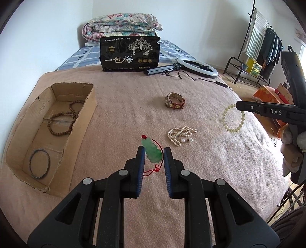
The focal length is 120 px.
<question>For this image, determine the depth of the folded floral quilt at pixel column 122, row 26. Use inches.</question>
<answer>About 30.7 in.</answer>
<question>Does the camera see the black snack bag at pixel column 130, row 54 from a shorter distance than the green jade pendant at pixel column 152, row 151? Reply YES or NO.</question>
<answer>NO.</answer>
<question>How far from the camera would you say the cardboard box at pixel column 84, row 122 is (inches)?</question>
<answer>That's 8.5 in.</answer>
